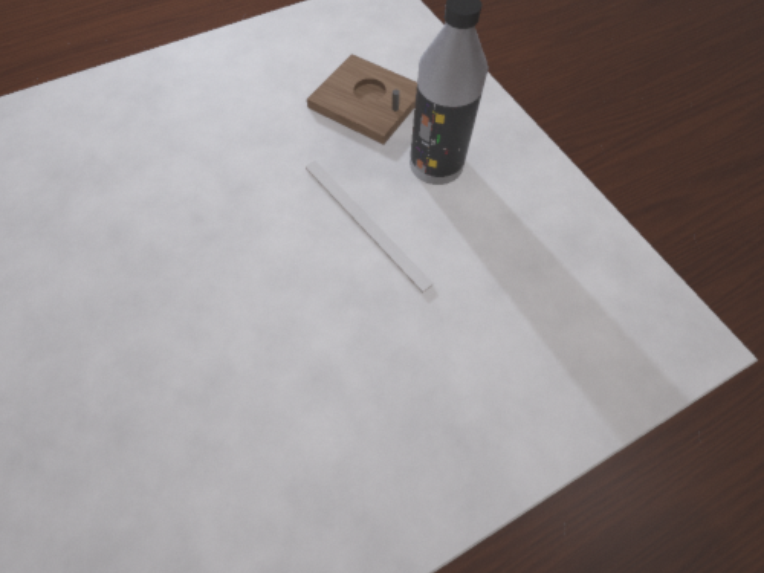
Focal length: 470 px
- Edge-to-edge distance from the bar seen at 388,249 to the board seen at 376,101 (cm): 7.0
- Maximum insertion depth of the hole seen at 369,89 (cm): 0.9
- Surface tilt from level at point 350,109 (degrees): 1
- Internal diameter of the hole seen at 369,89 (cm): 4.3
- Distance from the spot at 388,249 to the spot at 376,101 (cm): 21.3
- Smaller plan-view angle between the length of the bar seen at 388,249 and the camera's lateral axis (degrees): 51
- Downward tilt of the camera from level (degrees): 65
